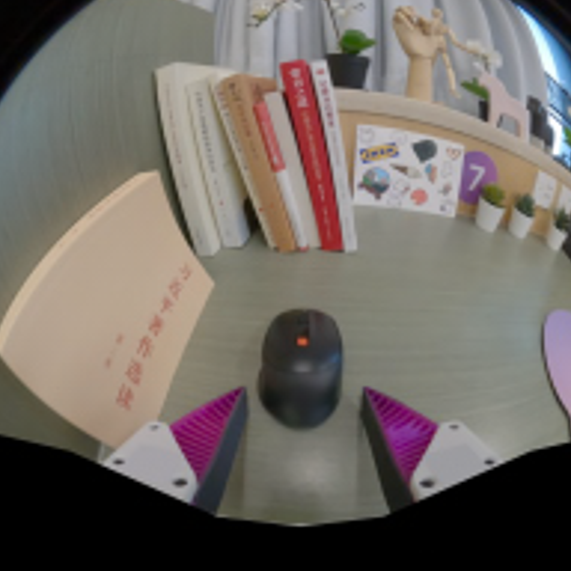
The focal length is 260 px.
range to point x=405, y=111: 0.331 meters
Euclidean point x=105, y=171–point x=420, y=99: 0.513 meters
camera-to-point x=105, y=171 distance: 0.169 meters
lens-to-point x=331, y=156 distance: 0.255 meters
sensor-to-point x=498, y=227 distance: 0.401 meters
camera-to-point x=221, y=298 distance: 0.287 meters
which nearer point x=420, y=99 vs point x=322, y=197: point x=322, y=197
